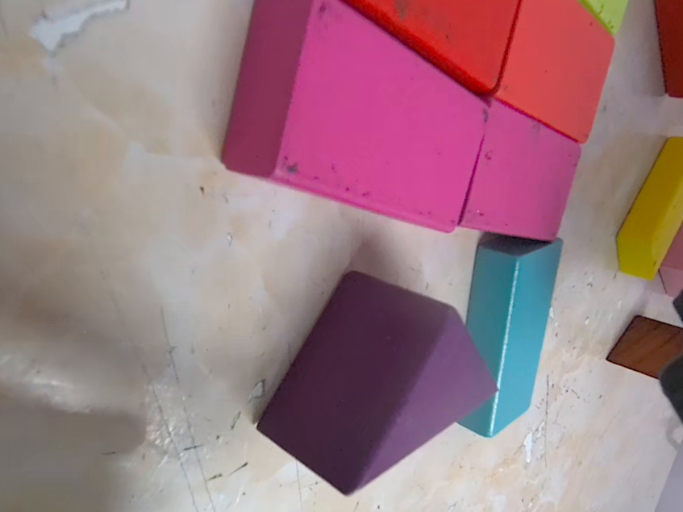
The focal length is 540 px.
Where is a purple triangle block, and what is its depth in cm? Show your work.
Position in the image: (389, 374)
Endpoints: (302, 344), (444, 427)
Size in pixels = sqrt((444 - 302)^2 + (427 - 344)^2) = 164 px
Physical size: about 3.6 cm
Distance = focal length * physical size / size in pixels = 540 * 3.6 / 164 = 11.9 cm
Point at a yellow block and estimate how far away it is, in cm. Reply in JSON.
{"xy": [669, 189], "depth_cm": 25.7}
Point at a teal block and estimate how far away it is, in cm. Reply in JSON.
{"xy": [514, 263], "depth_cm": 16.1}
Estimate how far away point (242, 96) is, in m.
0.094
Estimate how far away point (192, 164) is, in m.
0.094
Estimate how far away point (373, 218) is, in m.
0.132
